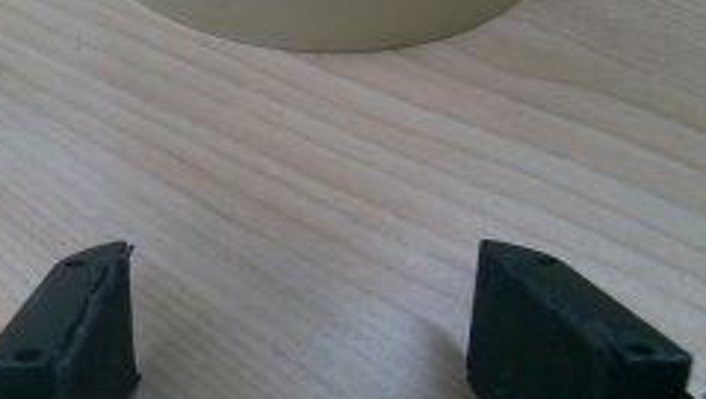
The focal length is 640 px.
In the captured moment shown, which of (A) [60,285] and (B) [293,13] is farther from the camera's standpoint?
(B) [293,13]

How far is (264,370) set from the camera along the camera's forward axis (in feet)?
0.340

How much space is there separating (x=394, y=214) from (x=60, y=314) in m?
0.072

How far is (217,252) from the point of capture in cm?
11.5

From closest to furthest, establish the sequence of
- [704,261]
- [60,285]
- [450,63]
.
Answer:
1. [60,285]
2. [704,261]
3. [450,63]

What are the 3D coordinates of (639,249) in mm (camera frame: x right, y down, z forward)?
(52, 10, 129)

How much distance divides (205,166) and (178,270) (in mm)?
24

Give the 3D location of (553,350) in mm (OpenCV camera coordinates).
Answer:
(22, 17, 75)

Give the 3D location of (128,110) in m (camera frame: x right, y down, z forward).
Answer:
(-0.047, -0.019, 0.131)

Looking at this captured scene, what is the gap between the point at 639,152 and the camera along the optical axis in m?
0.143

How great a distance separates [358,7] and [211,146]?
4.3cm

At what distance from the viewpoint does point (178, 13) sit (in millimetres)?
147

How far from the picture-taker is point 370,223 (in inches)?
4.87

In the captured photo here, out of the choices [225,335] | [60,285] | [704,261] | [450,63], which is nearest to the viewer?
[60,285]

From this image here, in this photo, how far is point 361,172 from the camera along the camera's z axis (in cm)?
13.0

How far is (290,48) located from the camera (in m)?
0.147

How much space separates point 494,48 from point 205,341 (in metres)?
0.096

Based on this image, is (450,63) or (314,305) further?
(450,63)

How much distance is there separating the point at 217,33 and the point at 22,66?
4.4 cm

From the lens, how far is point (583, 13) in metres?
0.167

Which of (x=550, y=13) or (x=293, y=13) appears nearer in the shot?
(x=293, y=13)

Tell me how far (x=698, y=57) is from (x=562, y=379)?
0.117 m

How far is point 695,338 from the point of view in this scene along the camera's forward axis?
0.120 m
